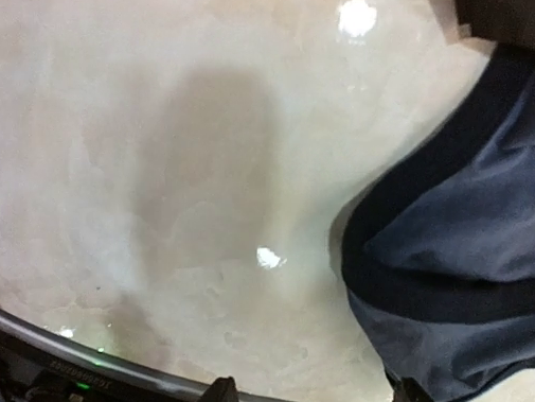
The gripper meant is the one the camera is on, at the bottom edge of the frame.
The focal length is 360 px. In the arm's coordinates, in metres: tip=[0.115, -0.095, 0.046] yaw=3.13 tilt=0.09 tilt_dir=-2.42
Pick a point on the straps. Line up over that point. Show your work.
Straps: pixel (435, 341)
Going straight down, the gripper lands at: (306, 302)
Gap right in the image ~ 0.049 m
Gap up in the image ~ -0.012 m
Image right, in the arm's axes = (cos(yaw), sin(yaw)) = (cos(3.13), sin(3.13)) = (-1.000, 0.012)
Image up, in the arm's axes = (-sin(yaw), cos(yaw)) = (-0.012, -1.000)
Move = gap right * image right + gap up * image up = 0.049 * (-1.000, 0.012) + (-0.012) * (-0.012, -1.000) = (-0.049, 0.013) m
Target = tip + move = (0.115, -0.095) + (-0.049, 0.013) = (0.066, -0.082) m
Length of the move = sqrt((-0.049)**2 + 0.013**2) = 0.051 m
Lined up already (within 0.02 m)? 0.051 >= 0.02, so no
